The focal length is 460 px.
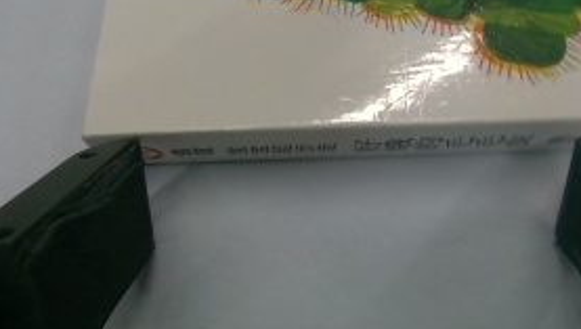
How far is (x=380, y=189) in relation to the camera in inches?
3.83

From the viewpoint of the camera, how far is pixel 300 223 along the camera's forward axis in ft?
0.313

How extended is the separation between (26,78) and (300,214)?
7.5 cm

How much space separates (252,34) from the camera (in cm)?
8.9

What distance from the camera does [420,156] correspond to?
0.098 meters

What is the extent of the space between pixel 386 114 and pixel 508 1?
36 mm

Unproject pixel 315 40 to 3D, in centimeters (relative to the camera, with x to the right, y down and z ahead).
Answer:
(0.5, -2.4, 8.8)

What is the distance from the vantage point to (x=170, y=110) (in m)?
0.085

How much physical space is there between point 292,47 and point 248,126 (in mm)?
18

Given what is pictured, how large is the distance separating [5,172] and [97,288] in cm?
4.9

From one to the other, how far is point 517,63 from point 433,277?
45 mm

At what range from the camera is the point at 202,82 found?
86 millimetres

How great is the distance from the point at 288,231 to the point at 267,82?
31mm

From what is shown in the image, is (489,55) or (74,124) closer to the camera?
(489,55)

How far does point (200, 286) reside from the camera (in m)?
0.092

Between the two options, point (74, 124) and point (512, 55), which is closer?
point (512, 55)

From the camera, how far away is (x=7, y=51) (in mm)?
117

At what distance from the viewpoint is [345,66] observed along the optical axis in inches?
3.37

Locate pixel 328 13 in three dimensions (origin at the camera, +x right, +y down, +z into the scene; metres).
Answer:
(0.008, -0.030, 0.090)

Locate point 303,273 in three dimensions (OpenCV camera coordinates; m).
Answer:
(0.003, 0.022, 0.091)
